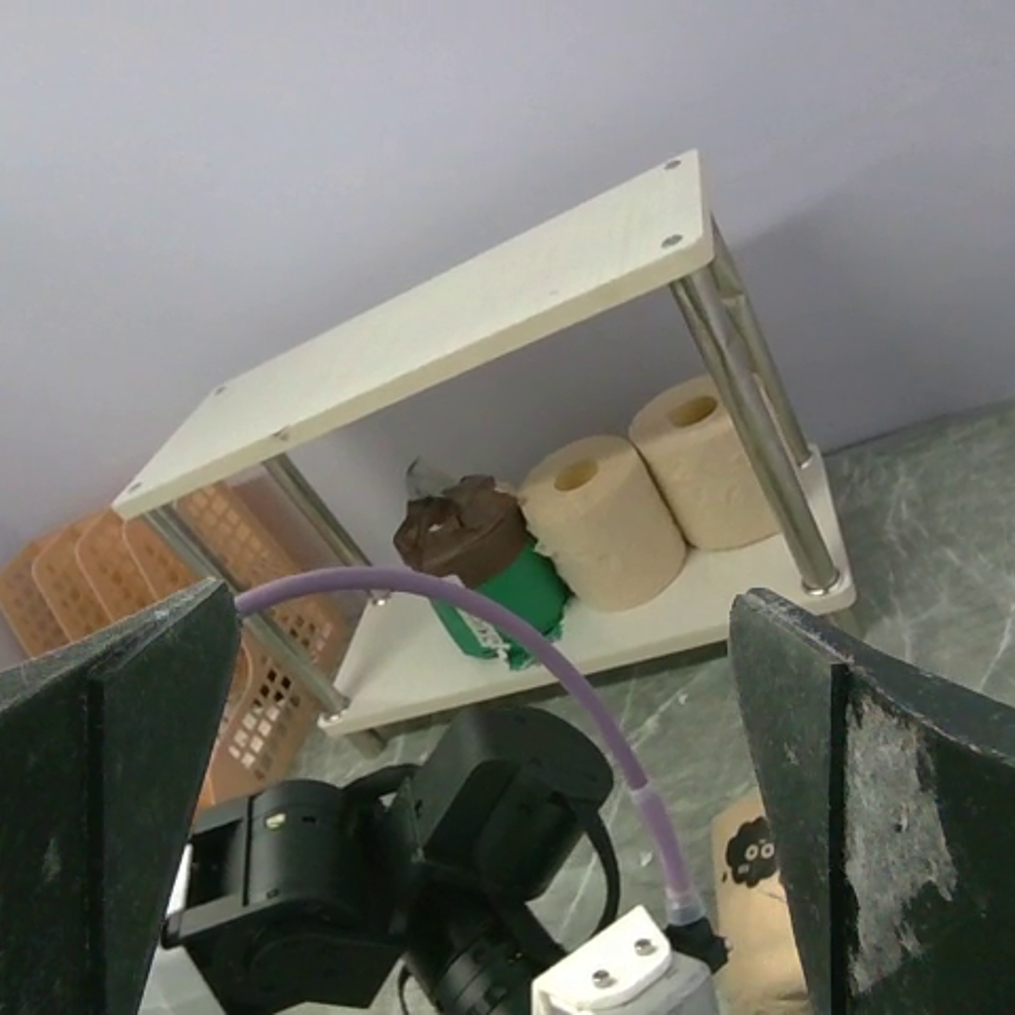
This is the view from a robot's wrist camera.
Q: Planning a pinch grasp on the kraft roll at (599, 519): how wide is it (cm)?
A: 10.2 cm, roughly.
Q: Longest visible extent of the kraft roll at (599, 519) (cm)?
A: Estimated 14.7 cm.
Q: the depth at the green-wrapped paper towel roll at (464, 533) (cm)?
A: Depth: 68.5 cm.
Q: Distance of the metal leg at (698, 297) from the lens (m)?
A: The camera is 0.490 m from the metal leg at (698, 297).
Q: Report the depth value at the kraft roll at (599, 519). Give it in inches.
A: Close to 25.8 in.
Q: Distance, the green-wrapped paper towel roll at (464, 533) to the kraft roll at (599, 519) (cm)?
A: Roughly 11.3 cm.
